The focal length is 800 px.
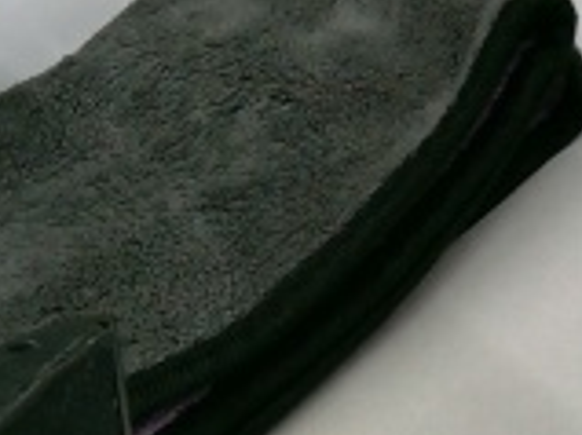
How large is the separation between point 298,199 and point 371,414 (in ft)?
0.171

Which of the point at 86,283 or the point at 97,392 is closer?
the point at 97,392

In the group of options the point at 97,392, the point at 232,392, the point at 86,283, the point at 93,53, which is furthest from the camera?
the point at 93,53

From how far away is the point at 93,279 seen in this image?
0.630 ft

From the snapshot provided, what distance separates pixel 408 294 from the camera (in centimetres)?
17.8

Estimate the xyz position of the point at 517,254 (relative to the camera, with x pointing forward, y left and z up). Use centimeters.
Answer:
(17.5, -5.1, -0.8)

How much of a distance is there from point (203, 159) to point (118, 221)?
2.5 cm

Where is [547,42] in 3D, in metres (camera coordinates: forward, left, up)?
(0.178, -0.059, 0.040)

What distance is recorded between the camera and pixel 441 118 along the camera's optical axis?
0.577 ft

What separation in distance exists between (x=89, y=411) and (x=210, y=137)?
13.1 centimetres

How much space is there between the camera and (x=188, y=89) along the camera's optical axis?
0.748 feet

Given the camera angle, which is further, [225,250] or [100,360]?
[225,250]

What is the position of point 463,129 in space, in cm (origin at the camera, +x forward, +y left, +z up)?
(17.4, -3.8, 1.9)

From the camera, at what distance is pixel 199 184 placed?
0.200 m

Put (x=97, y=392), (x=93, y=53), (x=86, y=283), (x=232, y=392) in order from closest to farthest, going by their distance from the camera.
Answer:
(x=97, y=392)
(x=232, y=392)
(x=86, y=283)
(x=93, y=53)

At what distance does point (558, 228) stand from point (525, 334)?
3.0 centimetres

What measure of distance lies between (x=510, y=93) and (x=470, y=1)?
0.034 metres

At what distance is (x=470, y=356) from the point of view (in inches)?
6.35

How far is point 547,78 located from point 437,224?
43mm

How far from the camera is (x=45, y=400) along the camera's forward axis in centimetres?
8.0

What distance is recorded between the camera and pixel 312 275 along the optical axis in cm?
16.9

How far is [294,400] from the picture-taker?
0.555 ft
